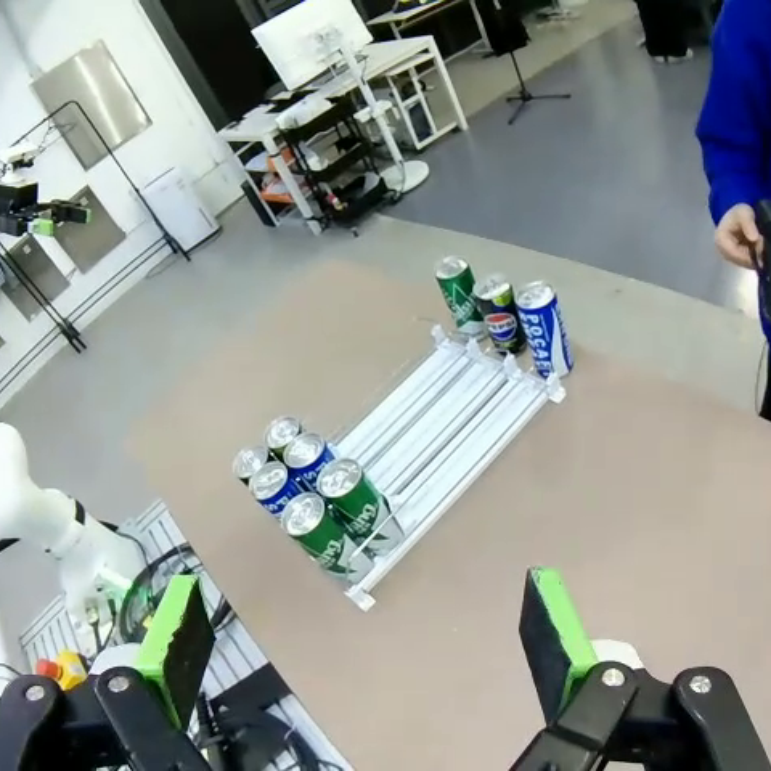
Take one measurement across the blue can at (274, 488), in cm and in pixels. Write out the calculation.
Real span ≈ 4.6 cm
Edges: (260, 503), (289, 474)
Span in the image = √((289 − 260)² + (503 − 474)²) = 41 px
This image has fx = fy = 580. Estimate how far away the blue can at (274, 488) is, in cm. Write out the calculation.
Distance from the camera = focal length × real span / span in the image = 580 × 4.6 / 41 = 65.1 cm
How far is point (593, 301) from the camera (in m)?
2.124
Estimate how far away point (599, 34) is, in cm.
425.6
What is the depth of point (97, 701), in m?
0.086
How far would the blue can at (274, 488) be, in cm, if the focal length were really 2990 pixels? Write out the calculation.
Distance from the camera = focal length × real span / span in the image = 2990 × 4.6 / 41 = 335.5 cm
